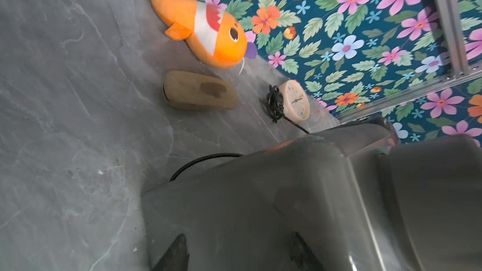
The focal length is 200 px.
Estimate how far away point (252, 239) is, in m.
0.112
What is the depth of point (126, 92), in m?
0.306
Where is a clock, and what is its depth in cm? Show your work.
Location: (295, 97)
Edge pixels: (290, 79), (299, 121)
Apparent size = √((299 - 290)² + (121 - 79)²) = 43 px
Real size ≈ 13.0 cm
Depth = focal length × real size / apparent size = 200 × 13.0 / 43 = 60.5 cm
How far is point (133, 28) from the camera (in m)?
0.346
